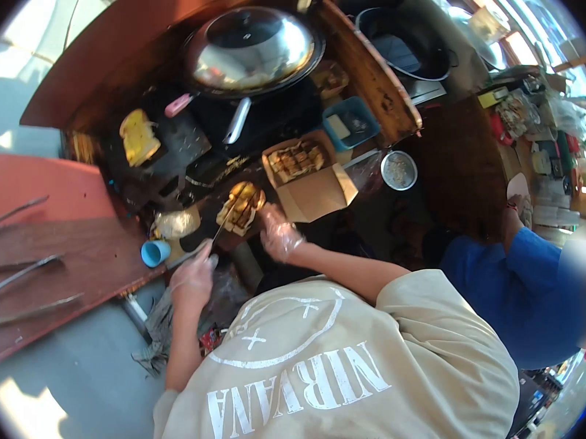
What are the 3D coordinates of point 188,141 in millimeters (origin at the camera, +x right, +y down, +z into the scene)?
(-252, -191, 486)

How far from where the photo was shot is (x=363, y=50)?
1.262ft

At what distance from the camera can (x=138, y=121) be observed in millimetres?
441

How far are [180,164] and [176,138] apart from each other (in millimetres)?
70

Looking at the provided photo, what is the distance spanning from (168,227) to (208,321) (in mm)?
349

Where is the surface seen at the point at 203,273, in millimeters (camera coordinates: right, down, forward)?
(-185, 110, 432)

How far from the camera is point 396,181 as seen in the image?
588 millimetres

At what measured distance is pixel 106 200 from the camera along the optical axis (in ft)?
1.631

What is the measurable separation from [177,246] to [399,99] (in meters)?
0.745

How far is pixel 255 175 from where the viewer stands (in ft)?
2.077

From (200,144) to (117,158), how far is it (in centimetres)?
29.3

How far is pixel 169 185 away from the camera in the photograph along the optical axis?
1.598ft

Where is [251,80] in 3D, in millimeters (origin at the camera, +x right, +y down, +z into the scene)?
(-88, -298, 408)

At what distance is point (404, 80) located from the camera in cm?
59.6

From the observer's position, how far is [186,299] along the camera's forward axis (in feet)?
1.242

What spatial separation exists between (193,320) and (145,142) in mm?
434

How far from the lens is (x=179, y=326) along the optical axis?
0.360 metres
